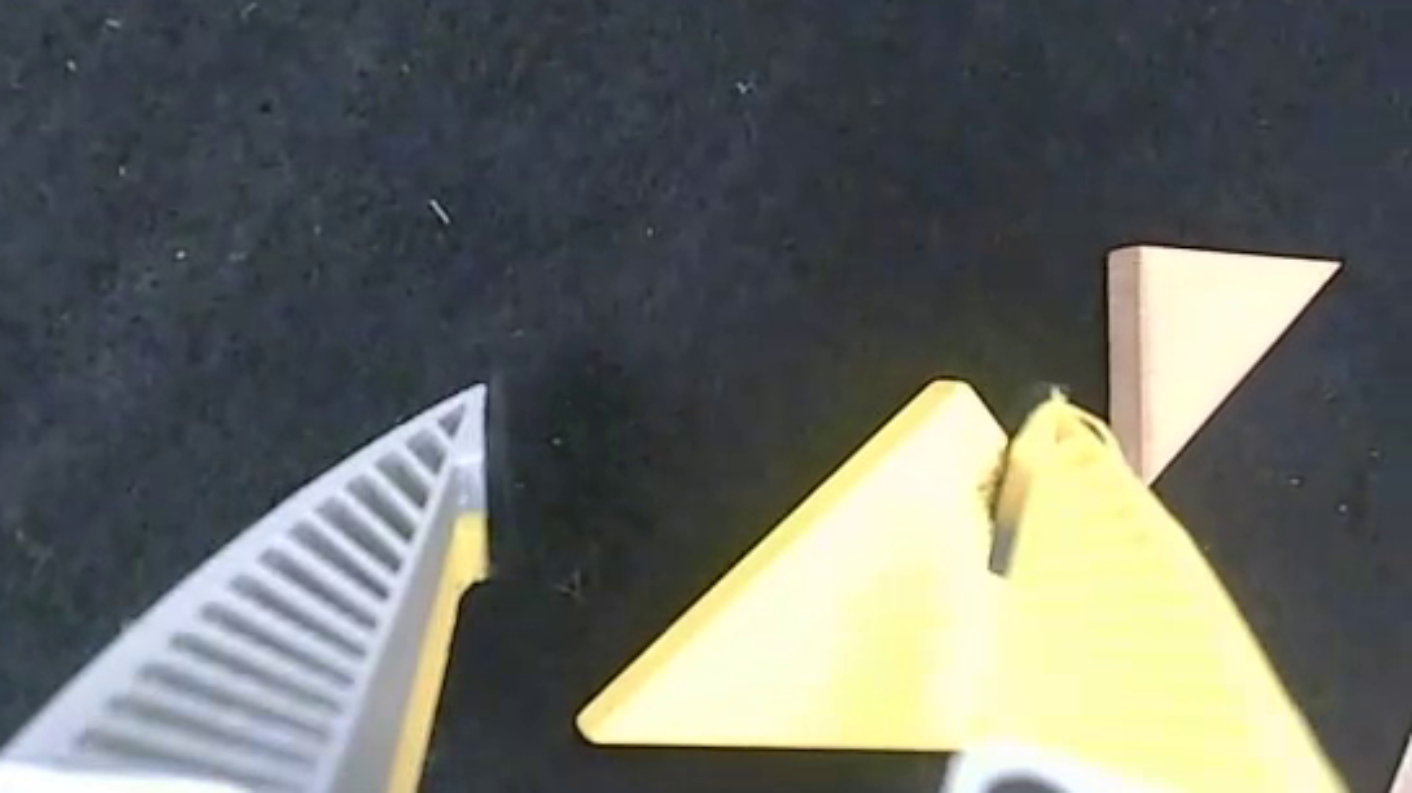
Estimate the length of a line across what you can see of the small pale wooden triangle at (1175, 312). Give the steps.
Real size ≈ 2.7 cm
Edges: (1110, 255), (1246, 375)
Apparent size = √((1246 - 1110)² + (375 - 255)²) = 181 px
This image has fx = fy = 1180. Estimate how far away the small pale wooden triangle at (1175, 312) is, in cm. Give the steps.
Depth = focal length × real size / apparent size = 1180 × 2.7 / 181 = 17.6 cm
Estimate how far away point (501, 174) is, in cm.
15.3
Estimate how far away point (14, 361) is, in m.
0.138
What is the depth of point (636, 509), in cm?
15.4
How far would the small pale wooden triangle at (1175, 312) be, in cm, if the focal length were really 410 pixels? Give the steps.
Depth = focal length × real size / apparent size = 410 × 2.7 / 181 = 6.1 cm
